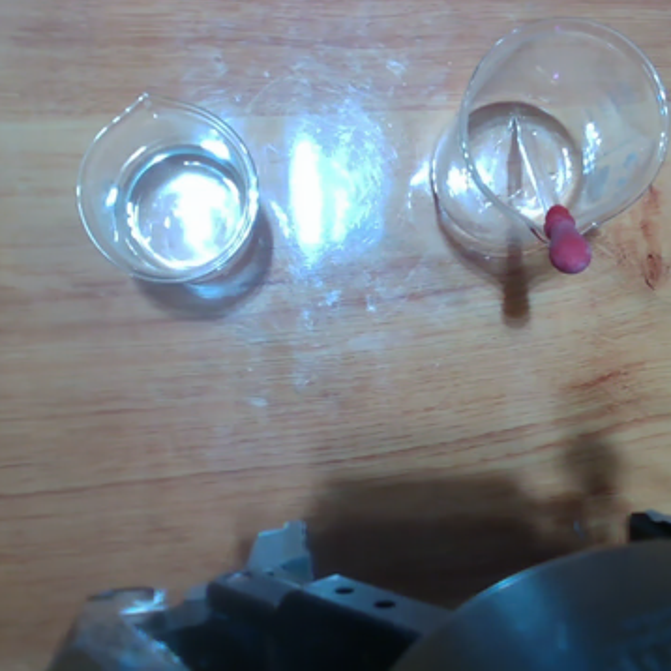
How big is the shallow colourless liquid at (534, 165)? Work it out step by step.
True span ≈ 6.6 cm
Edges: (479, 110), (573, 204)
Apparent span = √((573 − 479)² + (204 − 110)²) = 133 px
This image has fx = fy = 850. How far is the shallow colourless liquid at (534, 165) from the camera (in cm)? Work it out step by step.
Depth = focal length × true span / apparent span = 850 × 6.6 / 133 = 42.2 cm
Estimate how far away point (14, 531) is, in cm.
42.7
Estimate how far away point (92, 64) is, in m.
0.423
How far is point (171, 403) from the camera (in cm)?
42.7
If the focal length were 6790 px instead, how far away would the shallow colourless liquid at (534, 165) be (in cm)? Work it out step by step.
Depth = focal length × true span / apparent span = 6790 × 6.6 / 133 = 336.9 cm
